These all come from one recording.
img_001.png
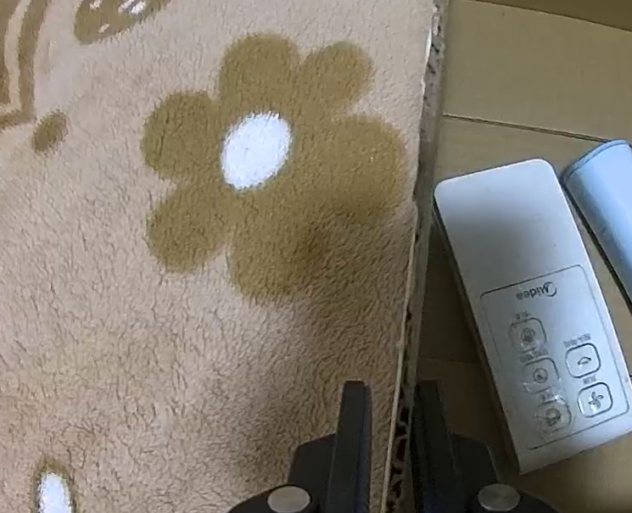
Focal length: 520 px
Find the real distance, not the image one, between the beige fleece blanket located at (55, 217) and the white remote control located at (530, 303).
About 20.4 centimeters.
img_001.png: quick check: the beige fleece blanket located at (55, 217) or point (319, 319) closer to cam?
Point (319, 319).
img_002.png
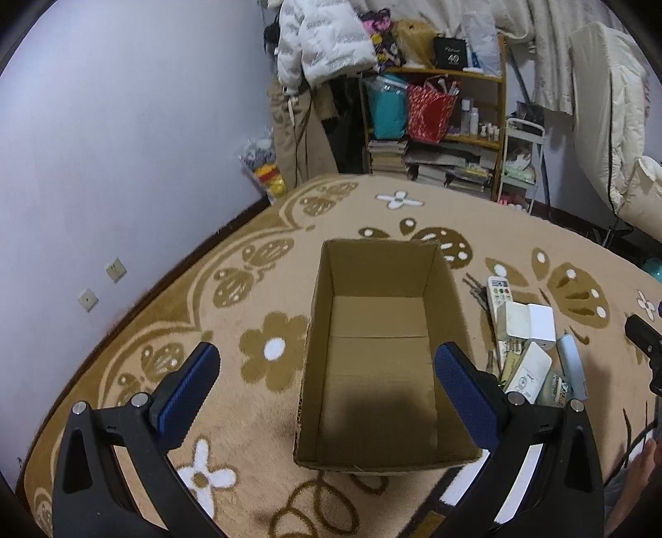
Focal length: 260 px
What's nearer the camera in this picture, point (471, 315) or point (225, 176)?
Point (471, 315).
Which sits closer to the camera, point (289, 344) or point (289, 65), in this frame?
Point (289, 344).
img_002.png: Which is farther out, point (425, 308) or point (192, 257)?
Point (192, 257).
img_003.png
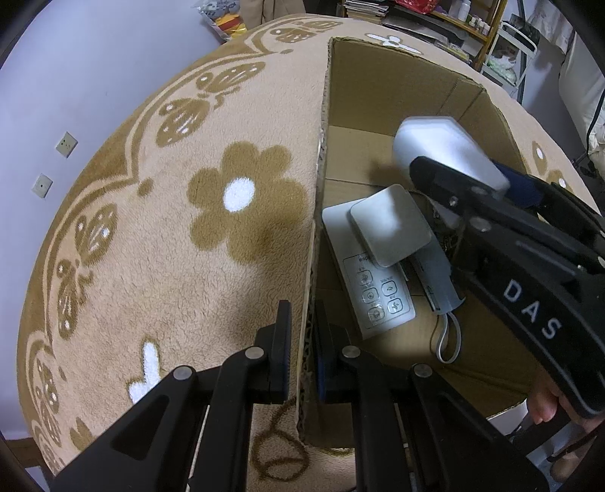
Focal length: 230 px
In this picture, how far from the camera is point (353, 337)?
About 17.0 centimeters.
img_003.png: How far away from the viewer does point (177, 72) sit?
About 30.0 centimeters.
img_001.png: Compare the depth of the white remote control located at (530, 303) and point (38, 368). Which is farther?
Point (38, 368).
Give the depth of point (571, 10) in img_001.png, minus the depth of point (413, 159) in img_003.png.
9.8 centimeters.
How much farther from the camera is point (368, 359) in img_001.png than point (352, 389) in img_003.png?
11.6 centimeters.
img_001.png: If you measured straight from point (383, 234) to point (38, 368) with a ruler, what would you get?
About 15.6 centimeters.
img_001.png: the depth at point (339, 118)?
About 21.2 centimeters.
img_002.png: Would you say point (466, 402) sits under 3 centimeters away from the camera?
No.
